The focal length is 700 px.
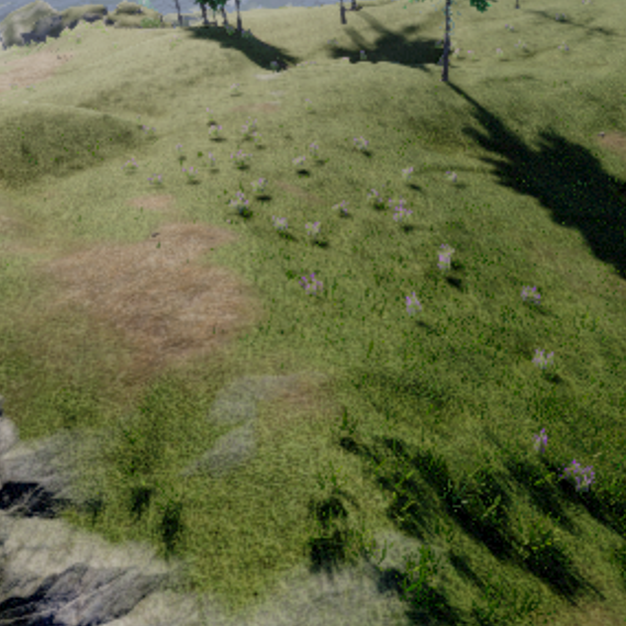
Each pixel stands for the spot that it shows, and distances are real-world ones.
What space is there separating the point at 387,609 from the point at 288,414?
4661 mm

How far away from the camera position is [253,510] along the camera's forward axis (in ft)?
46.8

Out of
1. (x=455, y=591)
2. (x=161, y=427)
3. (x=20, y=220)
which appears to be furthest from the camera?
(x=20, y=220)

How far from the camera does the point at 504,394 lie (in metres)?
19.2

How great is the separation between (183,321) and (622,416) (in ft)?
37.5

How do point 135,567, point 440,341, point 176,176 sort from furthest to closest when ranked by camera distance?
point 176,176, point 440,341, point 135,567

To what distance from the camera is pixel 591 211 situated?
93.7 ft

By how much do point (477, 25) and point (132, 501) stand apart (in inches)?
1681

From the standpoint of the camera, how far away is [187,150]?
3062 cm

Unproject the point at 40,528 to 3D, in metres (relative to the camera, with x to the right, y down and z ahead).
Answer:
(-5.85, 4.47, 15.36)

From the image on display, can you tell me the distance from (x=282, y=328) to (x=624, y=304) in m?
12.1

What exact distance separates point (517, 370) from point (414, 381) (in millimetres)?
3385

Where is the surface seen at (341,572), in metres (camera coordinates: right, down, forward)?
(0.35, 4.11, 12.80)

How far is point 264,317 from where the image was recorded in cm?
1876

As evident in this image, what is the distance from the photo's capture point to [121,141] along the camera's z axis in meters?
31.4

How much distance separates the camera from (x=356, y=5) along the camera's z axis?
177 ft

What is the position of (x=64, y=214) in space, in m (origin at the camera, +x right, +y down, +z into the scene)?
(-9.57, -3.78, 25.81)

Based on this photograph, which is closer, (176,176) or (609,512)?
(609,512)

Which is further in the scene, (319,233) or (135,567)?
(319,233)

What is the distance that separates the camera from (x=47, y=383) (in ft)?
58.9

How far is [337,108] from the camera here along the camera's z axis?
111ft

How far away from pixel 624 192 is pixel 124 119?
22.6 meters

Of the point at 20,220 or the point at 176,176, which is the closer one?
the point at 20,220
